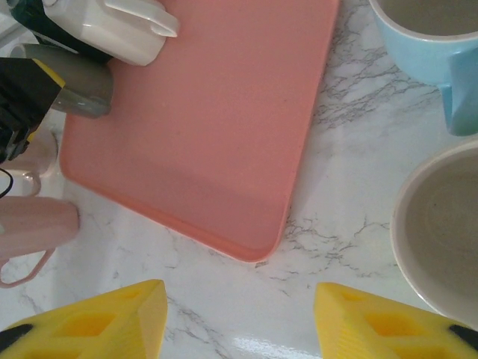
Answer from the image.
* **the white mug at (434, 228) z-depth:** 8.2 in
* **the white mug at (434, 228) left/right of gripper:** right
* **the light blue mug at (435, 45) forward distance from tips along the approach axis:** 2.9 in
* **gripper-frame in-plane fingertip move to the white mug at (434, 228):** 5.4 in right / 1.8 in down
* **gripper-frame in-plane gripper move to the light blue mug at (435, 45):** 3.4 in right / 2.9 in up
